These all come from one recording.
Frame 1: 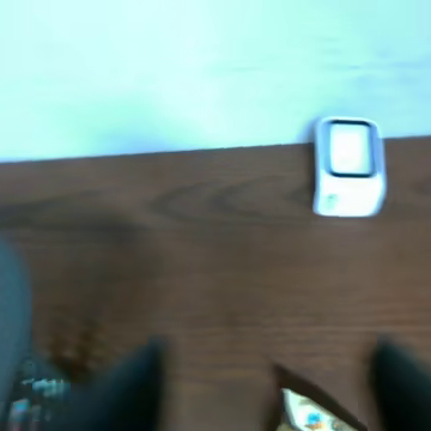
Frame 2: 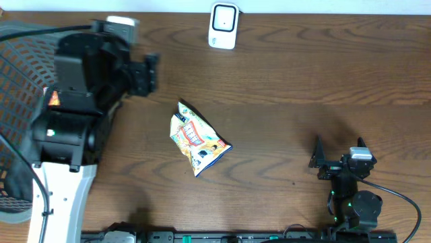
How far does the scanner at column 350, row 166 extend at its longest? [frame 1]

approx. 0.135 meters

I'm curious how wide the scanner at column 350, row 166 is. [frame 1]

approx. 0.093 meters

